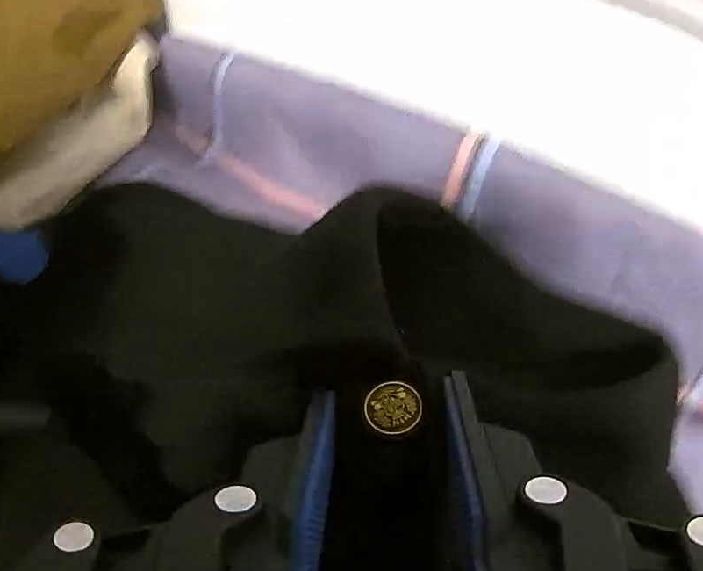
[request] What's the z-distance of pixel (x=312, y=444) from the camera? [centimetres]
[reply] 9.9 cm
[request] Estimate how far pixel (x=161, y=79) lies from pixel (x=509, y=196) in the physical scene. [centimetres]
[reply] 25.8 cm
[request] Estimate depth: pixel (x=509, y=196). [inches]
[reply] 11.0 in
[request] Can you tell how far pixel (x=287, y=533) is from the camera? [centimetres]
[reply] 7.7 cm
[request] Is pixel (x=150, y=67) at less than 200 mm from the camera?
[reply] no
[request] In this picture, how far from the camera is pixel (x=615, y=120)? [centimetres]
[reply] 23.5 cm
